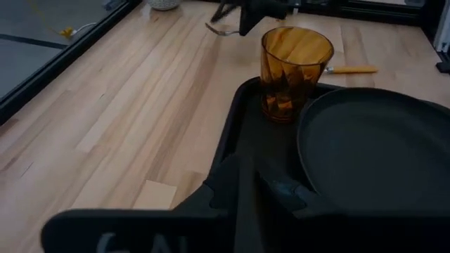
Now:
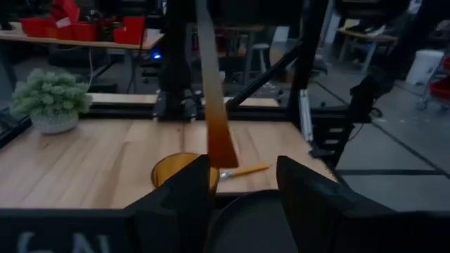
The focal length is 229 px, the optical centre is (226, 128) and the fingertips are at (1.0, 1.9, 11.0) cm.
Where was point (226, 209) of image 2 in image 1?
[318, 100]
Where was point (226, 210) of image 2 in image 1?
[317, 101]
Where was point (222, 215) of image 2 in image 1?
[312, 106]
